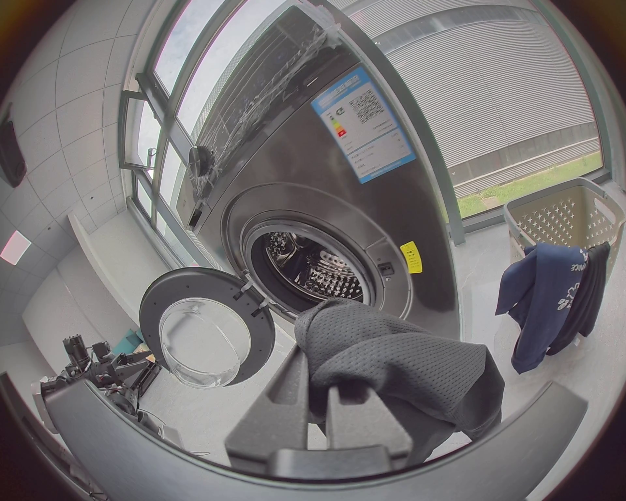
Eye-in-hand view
Camera distance of point (x=192, y=247)? Measure in m. Answer in JSON.
Answer:
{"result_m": 2.269}
Can you tell how far point (x=230, y=135) is from the camera? Measure in m. Answer in JSON.
Answer:
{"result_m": 0.202}
Camera-to-point (x=242, y=353) range? Measure in m. Answer in JSON.
Answer:
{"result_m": 0.464}
Please report the distance between the lens and point (x=230, y=271). Measure in m. Answer in JSON.
Answer:
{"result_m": 0.505}
How much further from the lens than point (x=340, y=248) is point (x=216, y=255)? Measure in m. Answer in JSON.
Answer:
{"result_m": 0.216}
Tell me the distance from the camera to point (x=208, y=235). Measure in m. Answer in JSON.
Answer:
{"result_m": 0.428}
I want to know how far point (x=216, y=255) is from point (x=242, y=353). Measure in m. Answer in JSON.
Answer:
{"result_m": 0.320}
